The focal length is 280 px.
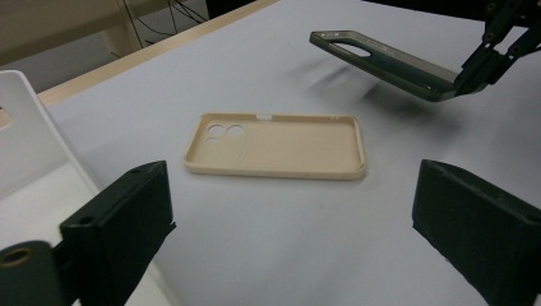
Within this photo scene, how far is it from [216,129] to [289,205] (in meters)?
0.125

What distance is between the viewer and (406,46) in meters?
0.407

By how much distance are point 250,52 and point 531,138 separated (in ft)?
1.162

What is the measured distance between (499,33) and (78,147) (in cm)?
40.7

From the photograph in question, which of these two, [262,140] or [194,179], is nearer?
[194,179]

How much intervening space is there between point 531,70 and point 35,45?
1784 millimetres

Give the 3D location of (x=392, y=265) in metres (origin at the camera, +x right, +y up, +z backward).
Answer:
(0.085, -0.078, -0.191)

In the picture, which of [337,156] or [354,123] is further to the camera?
[354,123]

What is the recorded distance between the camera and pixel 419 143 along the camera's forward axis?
10.68 inches

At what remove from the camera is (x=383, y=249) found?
0.653ft

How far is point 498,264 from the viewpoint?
66 mm

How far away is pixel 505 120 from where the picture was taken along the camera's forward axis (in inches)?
11.32

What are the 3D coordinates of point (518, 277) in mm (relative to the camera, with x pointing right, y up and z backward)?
(55, -28, -61)

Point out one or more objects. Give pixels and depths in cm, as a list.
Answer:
- beige phone case [277,145]: 27.9 cm
- long white bin [18,139]: 24.1 cm

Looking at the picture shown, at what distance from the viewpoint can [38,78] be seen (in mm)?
1820

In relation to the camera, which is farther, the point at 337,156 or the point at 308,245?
the point at 337,156

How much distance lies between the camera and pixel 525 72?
13.62 inches

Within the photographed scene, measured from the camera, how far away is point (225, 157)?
272 mm
